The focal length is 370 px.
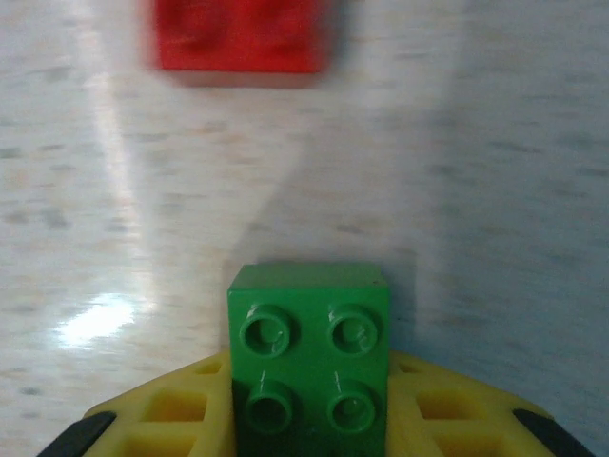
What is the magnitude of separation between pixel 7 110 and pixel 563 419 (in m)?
0.168

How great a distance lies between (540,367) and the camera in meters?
0.105

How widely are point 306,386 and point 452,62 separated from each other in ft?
0.258

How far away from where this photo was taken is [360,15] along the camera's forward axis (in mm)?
83

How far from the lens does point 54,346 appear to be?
0.312ft

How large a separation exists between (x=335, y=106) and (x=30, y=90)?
68 millimetres

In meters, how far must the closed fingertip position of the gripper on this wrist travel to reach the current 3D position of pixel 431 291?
0.037

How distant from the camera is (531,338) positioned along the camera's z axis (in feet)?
0.337

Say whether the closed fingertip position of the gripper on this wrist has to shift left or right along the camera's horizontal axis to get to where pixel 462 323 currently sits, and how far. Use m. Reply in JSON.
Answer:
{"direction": "right", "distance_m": 0.041}

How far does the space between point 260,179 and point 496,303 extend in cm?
7.1

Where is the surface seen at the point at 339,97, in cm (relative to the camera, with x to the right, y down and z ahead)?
(0.8, -3.1, 8.6)

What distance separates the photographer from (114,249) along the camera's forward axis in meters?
0.091

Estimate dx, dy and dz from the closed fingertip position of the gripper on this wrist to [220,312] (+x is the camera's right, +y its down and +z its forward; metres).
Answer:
(-0.023, -0.014, 0.003)

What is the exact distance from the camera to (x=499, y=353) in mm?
103

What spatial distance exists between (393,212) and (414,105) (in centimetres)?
2.6

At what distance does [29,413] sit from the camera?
99mm

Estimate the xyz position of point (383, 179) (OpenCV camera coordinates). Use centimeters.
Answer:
(1.9, -1.3, 9.1)

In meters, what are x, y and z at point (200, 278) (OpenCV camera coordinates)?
(-0.026, 0.012, 0.093)

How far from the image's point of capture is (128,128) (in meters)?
0.085

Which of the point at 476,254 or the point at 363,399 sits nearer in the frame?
the point at 363,399

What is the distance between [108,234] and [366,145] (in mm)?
66

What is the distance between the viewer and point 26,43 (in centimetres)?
8.0

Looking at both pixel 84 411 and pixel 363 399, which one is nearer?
pixel 363 399
